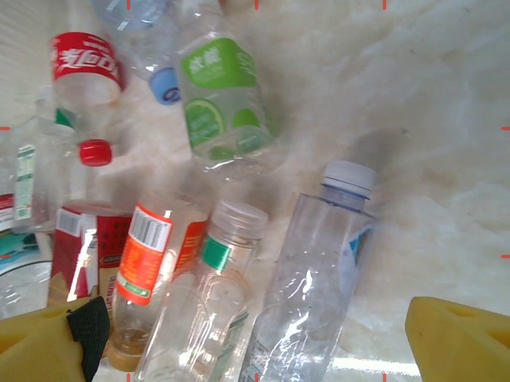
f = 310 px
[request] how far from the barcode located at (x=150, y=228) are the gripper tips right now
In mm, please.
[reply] 163
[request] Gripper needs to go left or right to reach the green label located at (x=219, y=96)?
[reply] left
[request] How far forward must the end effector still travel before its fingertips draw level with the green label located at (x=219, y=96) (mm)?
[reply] 161
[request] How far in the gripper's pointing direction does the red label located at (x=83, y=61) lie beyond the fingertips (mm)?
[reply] 258
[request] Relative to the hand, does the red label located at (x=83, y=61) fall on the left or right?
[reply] left
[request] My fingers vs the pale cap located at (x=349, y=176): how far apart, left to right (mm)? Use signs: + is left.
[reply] -58
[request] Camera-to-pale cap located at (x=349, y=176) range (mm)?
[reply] 193
